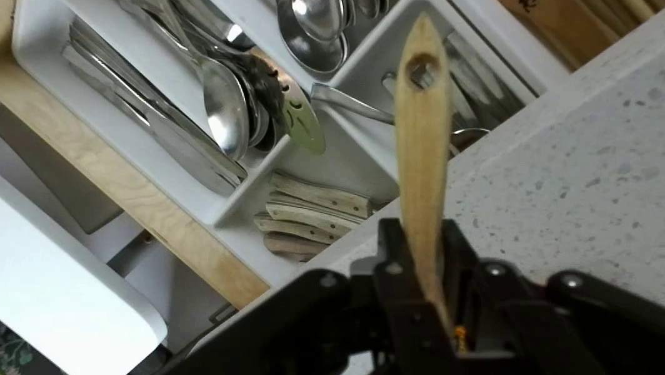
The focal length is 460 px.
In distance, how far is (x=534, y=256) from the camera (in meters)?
0.225

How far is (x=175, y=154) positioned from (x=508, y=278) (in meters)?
0.463

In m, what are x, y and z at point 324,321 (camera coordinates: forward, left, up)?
(0.114, 0.002, -0.034)

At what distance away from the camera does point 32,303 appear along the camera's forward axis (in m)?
0.959

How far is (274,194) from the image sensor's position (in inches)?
19.31

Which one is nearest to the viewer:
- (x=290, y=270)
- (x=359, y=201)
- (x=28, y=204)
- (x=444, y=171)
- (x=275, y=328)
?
(x=275, y=328)

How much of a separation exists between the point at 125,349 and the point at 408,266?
98.1cm

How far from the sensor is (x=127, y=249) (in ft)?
4.075

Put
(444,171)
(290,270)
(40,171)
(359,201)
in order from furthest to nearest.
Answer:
(40,171) → (290,270) → (359,201) → (444,171)

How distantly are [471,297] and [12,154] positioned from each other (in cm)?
130.9

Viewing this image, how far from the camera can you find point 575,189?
19.8 centimetres

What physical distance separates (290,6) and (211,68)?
102mm

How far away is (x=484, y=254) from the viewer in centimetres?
23.7

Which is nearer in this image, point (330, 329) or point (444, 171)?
point (330, 329)

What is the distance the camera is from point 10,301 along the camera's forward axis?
971mm

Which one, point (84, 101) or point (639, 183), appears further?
point (84, 101)

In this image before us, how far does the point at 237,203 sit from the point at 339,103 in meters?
0.192

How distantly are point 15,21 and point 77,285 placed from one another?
60.3 centimetres

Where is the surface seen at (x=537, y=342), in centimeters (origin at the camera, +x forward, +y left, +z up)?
(9.1, -4.1, -3.1)

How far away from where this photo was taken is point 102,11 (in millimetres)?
432

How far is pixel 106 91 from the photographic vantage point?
0.511 meters

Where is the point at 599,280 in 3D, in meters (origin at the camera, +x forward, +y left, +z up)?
(0.120, -0.070, -0.024)

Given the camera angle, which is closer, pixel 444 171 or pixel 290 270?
pixel 444 171
